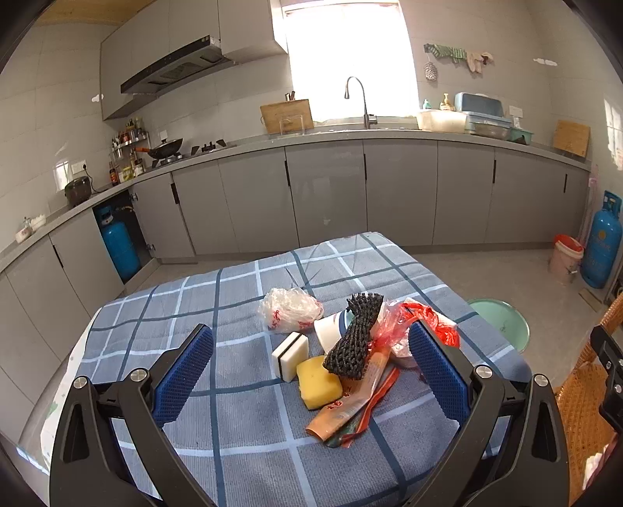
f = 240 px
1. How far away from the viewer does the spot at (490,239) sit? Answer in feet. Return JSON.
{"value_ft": 4.2}
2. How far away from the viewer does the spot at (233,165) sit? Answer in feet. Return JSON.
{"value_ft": 4.3}
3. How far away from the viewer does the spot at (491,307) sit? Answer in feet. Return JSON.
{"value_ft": 1.7}
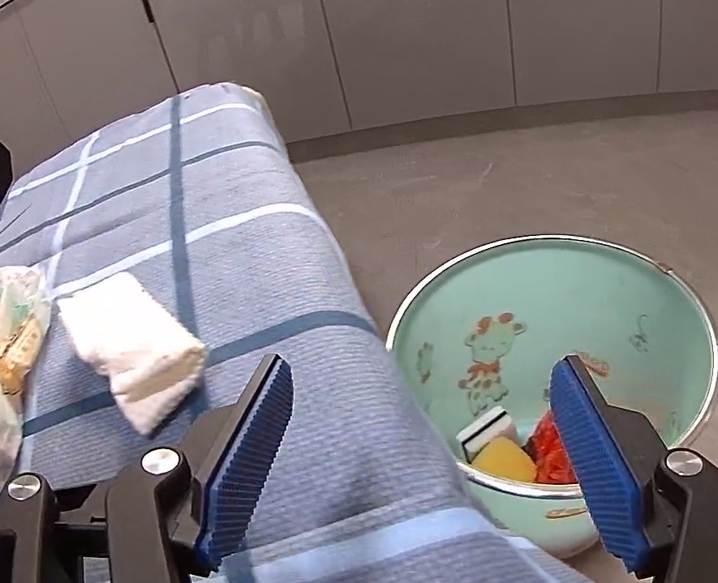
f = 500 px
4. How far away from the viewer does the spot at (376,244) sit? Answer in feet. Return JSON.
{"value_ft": 3.4}
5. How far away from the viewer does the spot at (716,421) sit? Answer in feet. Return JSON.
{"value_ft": 1.9}
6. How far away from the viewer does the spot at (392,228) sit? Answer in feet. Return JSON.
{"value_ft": 3.5}
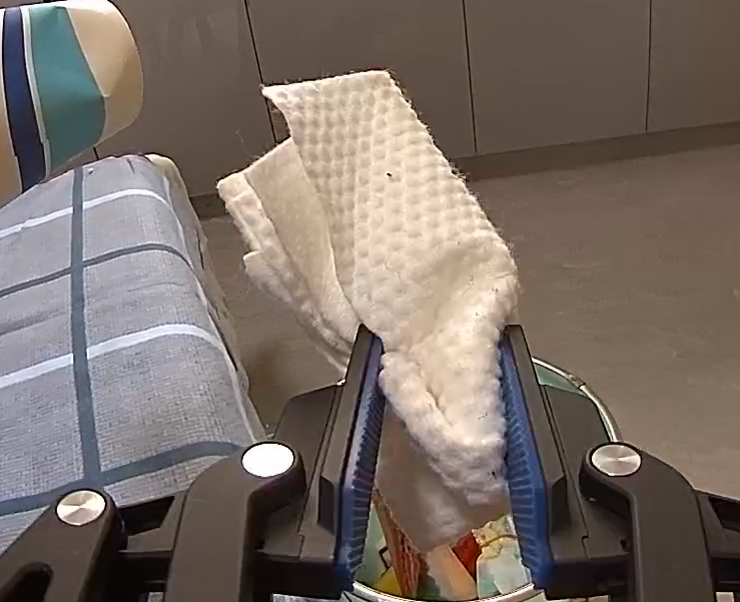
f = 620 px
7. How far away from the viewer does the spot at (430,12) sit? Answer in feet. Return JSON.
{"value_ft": 3.6}
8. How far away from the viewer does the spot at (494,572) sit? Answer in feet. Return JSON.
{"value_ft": 1.4}
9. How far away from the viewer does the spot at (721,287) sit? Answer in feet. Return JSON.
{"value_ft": 3.2}
